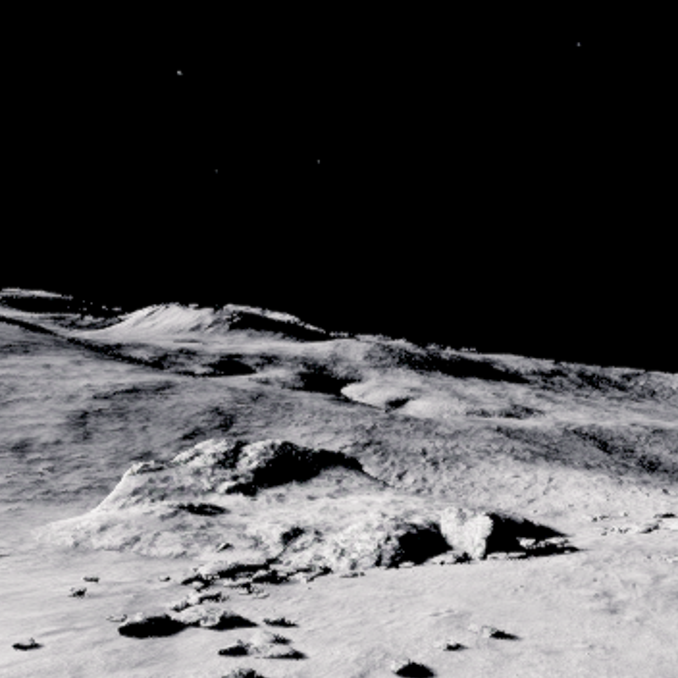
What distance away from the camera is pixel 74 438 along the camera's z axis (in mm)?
61291

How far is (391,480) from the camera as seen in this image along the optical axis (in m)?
60.2

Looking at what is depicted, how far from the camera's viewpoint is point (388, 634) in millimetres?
12970

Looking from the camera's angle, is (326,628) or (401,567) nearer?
(326,628)

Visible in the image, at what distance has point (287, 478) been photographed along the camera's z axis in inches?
1745

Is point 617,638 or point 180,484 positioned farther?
point 180,484

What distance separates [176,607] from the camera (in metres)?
15.4

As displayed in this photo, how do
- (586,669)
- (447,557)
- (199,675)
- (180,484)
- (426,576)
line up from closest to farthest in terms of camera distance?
(199,675) → (586,669) → (426,576) → (447,557) → (180,484)

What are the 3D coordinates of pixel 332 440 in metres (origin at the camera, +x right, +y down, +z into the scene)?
(-1.05, 13.10, 75.41)

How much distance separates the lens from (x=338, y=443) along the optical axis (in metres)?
73.8

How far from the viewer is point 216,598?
17073mm

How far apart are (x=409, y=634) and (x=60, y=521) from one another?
26134 mm

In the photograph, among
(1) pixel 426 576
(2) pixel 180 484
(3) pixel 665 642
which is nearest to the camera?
(3) pixel 665 642

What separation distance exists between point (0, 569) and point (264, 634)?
1393 centimetres

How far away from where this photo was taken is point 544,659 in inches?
454

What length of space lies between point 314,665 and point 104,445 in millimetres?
54689

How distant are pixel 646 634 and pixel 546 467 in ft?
196

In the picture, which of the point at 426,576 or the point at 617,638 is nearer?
the point at 617,638

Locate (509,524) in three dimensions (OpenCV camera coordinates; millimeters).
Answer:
(8916, 10160, 32920)

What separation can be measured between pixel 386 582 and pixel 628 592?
273 inches

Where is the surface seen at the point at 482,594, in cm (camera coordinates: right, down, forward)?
(397, 726, 1698)

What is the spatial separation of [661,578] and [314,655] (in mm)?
12121

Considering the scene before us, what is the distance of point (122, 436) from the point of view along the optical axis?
6491 centimetres
